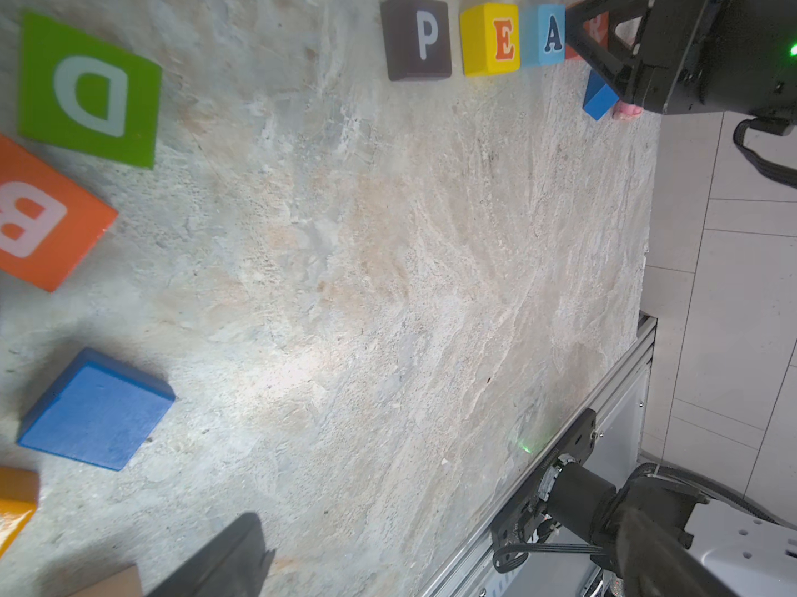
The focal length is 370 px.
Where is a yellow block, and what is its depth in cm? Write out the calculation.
Position in the image: (486, 21)
Endpoints: (461, 41), (519, 36)
Size in the image = sqrt((519 - 461)^2 + (41 - 36)^2) = 58 px
Real size ≈ 3.2 cm
Depth = focal length * real size / size in the image = 370 * 3.2 / 58 = 20.4 cm
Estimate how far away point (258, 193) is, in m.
0.153
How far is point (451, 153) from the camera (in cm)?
22.0
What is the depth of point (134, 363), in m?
0.138
